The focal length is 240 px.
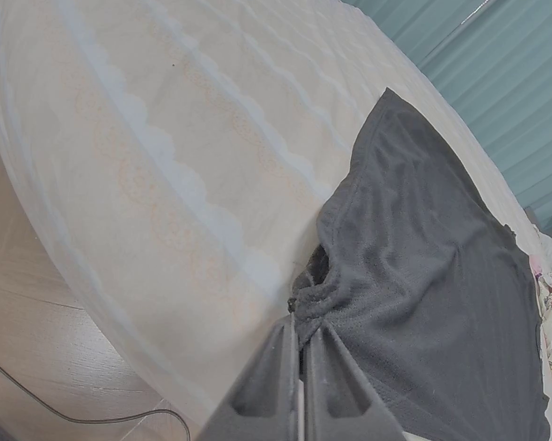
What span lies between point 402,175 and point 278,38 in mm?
226

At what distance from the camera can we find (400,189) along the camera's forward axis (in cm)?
20.6

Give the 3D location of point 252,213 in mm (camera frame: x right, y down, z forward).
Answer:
(-13, -4, 136)

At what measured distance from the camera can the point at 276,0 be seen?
349 millimetres

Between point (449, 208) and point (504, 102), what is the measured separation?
60.86 inches

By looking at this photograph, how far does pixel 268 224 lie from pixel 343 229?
0.047 m

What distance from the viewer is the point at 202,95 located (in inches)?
6.01

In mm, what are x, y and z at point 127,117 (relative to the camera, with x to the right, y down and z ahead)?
(-84, -56, 119)

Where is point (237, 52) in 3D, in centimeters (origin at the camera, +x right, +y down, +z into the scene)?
(-3.8, -15.4, 19.6)

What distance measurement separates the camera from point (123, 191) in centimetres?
10.8

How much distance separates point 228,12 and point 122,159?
243 millimetres

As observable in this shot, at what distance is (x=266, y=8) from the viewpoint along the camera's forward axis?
11.90 inches

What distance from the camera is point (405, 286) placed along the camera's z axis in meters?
0.141

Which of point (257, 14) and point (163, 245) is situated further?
point (257, 14)

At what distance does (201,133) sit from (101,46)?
0.102 metres

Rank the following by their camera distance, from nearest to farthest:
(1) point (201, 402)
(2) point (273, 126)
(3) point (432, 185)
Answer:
(1) point (201, 402), (2) point (273, 126), (3) point (432, 185)

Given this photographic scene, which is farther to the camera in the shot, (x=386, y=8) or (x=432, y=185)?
(x=386, y=8)

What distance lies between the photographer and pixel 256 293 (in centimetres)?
11.9

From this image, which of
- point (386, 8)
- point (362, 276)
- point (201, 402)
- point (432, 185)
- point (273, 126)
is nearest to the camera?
point (201, 402)

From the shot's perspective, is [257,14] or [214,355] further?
[257,14]

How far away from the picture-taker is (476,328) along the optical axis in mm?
186

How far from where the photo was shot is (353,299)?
0.399ft

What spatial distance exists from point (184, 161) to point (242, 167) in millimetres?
35
